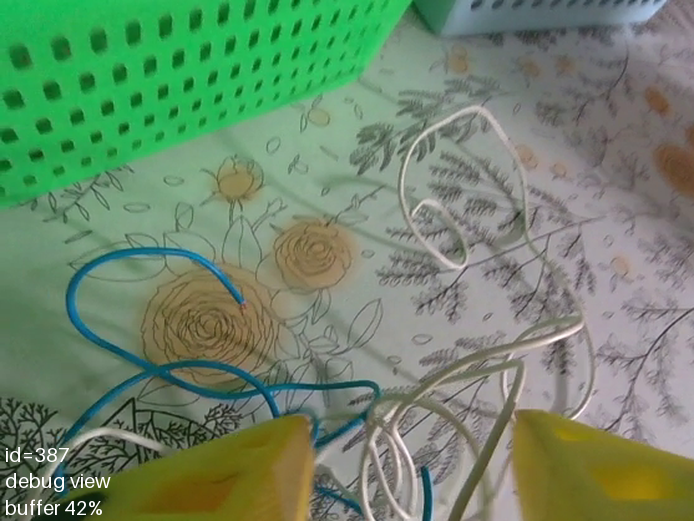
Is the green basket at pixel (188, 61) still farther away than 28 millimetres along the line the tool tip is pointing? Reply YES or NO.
YES.
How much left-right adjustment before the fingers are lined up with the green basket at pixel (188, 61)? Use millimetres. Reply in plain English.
The TCP must translate sideways to align with the green basket at pixel (188, 61), by 58 millimetres to the left.
